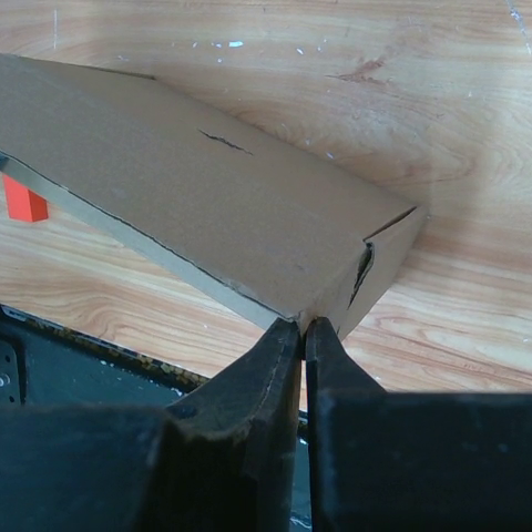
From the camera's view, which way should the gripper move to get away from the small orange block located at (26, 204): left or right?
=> Right
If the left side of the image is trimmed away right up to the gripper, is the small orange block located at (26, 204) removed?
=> Yes
